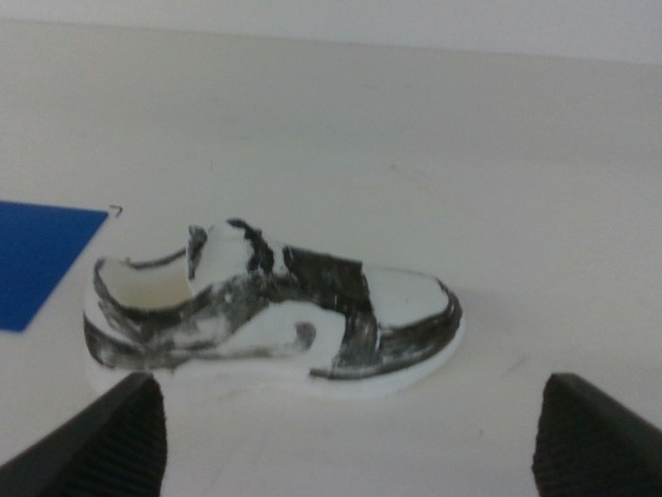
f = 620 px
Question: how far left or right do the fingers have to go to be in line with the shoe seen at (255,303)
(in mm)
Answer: 35 millimetres left.

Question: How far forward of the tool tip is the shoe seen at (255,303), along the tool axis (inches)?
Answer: 5.6 inches.

